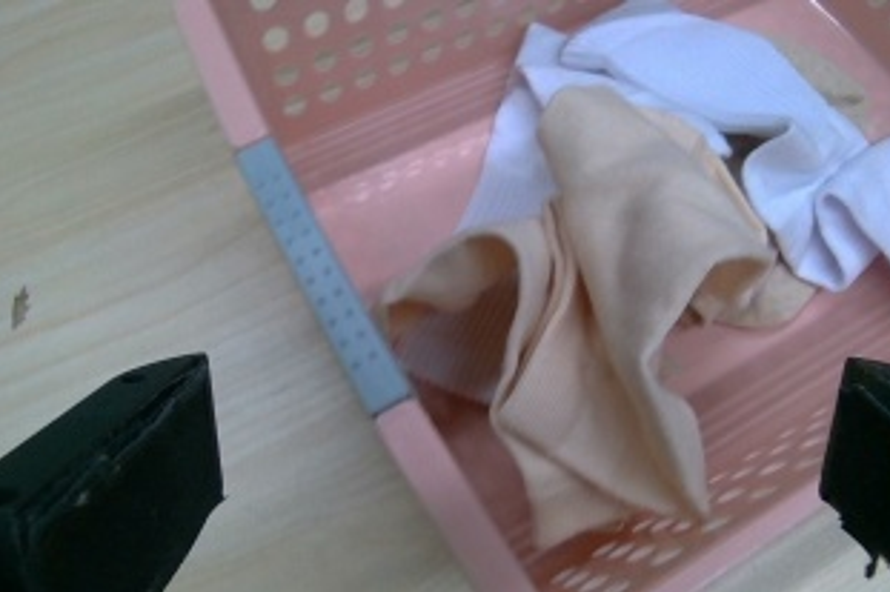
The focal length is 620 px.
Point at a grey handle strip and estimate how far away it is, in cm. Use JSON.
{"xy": [321, 273], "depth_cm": 14.9}
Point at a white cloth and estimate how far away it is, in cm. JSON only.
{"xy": [774, 144], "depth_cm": 22.1}
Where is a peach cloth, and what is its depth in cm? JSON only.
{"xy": [616, 327], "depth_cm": 16.1}
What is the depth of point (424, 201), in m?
0.252
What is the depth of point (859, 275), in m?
0.250
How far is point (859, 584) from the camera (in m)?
0.215
